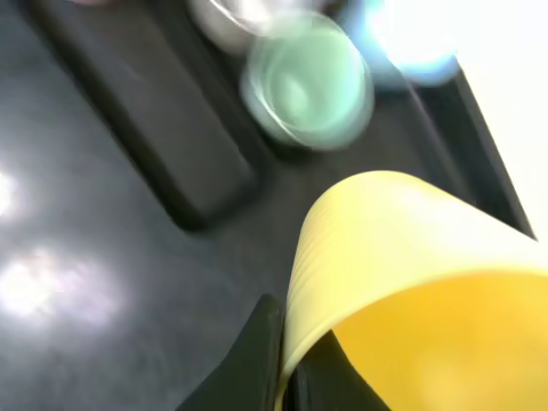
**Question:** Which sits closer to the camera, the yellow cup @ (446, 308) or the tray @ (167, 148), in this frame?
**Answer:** the yellow cup

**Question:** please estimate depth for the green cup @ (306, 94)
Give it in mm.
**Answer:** about 254 mm

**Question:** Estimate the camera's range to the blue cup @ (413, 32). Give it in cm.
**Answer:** about 26.6 cm

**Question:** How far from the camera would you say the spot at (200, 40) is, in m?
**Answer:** about 0.294 m

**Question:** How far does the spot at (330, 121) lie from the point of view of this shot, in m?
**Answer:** about 0.258 m

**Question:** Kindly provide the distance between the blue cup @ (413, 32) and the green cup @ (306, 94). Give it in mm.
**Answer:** about 93 mm

